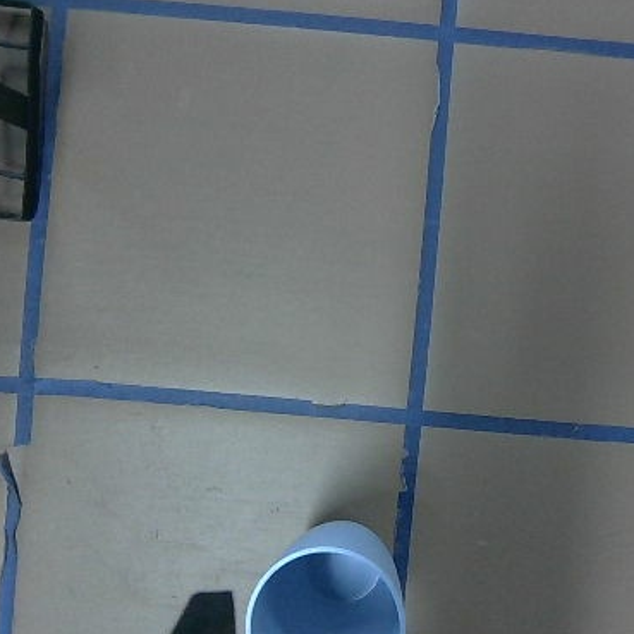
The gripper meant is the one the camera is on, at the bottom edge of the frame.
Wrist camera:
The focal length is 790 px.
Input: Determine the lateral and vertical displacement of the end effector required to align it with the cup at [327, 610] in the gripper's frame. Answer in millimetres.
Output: Left: 63 millimetres and down: 149 millimetres
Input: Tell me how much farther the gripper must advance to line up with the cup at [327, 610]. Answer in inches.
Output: About 12.2 inches
